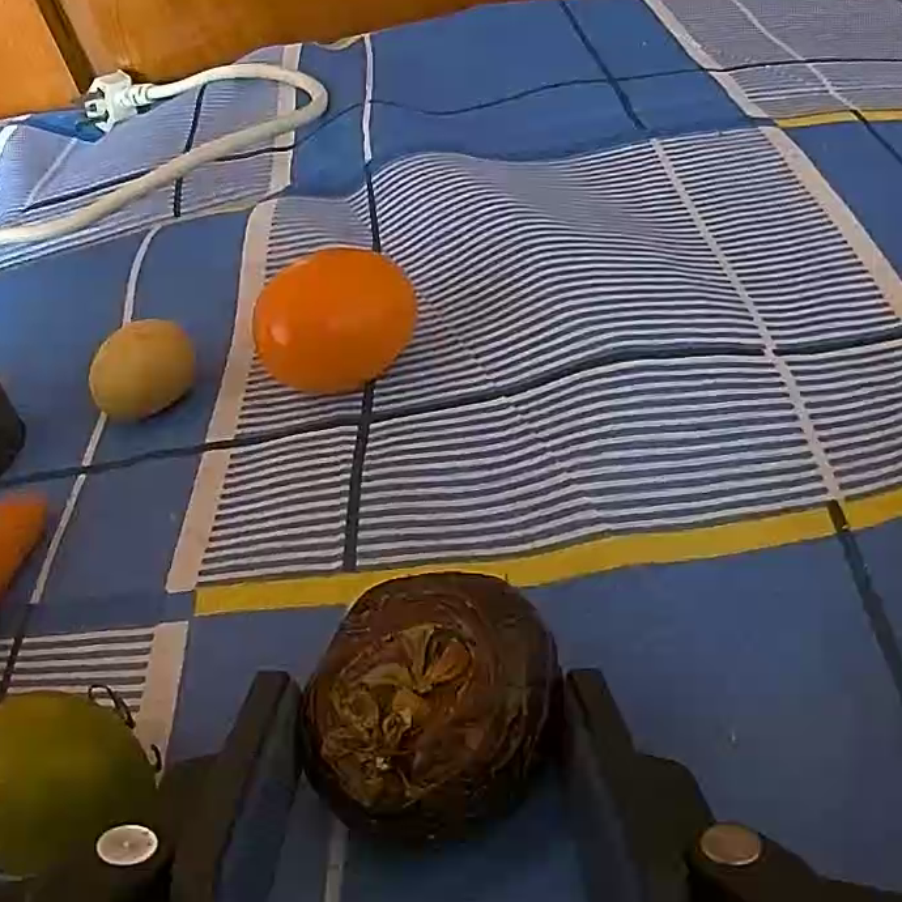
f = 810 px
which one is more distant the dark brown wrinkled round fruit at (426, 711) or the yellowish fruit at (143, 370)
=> The yellowish fruit.
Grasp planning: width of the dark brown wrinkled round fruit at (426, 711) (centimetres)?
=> 3.5 centimetres.
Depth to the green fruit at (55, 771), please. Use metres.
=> 0.109 metres.
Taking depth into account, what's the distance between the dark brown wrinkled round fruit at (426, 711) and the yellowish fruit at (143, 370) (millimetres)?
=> 129 millimetres.
